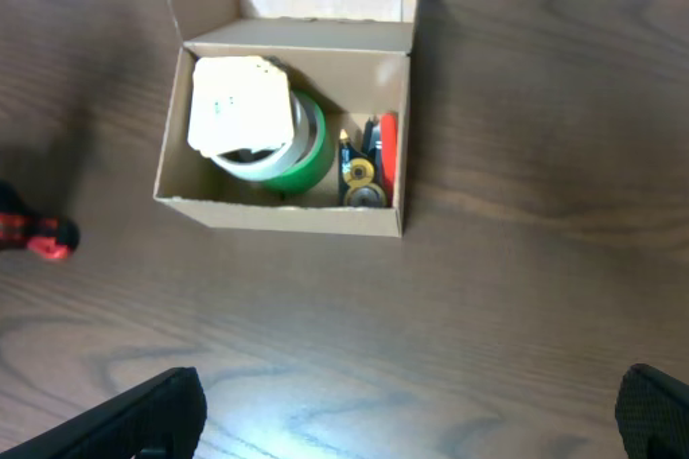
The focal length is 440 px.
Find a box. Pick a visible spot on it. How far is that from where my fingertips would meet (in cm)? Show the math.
Where the fingertips would meet: at (406, 401), depth ≈ 9.5 cm
Box: at (345, 54), depth ≈ 36.5 cm
Forward = object depth - fingertip depth = 36.5 - 9.5 = 27.0 cm
Right of the fingertips ≈ -5.2 cm
Down from the fingertips ≈ -19.1 cm
Total distance = √(forward² + right² + down²) = √(27.0² + (-5.2)² + (-19.1)²) = 33.5 cm
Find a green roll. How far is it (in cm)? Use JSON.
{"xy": [299, 179], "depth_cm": 40.5}
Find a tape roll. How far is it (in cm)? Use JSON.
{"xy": [264, 168], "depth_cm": 36.7}
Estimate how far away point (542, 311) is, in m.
0.410
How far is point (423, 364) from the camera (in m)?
0.402
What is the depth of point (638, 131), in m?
0.448
